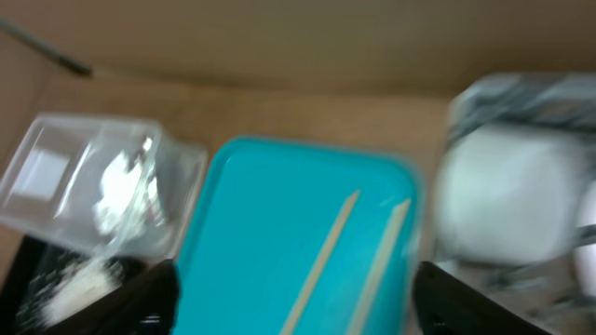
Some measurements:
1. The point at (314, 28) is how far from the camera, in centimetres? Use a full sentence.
Along the camera's viewing axis, the point at (314, 28) is 34.4 centimetres out.
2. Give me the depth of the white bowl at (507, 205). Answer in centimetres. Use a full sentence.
In camera coordinates, the white bowl at (507, 205) has a depth of 20.8 centimetres.
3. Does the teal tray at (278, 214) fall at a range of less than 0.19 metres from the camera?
No.
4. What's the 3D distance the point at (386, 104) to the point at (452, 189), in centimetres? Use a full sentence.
The point at (386, 104) and the point at (452, 189) are 20.3 centimetres apart.
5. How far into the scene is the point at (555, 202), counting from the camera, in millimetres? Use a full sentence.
Seen from the camera, the point at (555, 202) lies at a depth of 225 millimetres.
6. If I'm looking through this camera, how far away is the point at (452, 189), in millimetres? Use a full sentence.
From the viewpoint of this photo, the point at (452, 189) is 237 millimetres away.
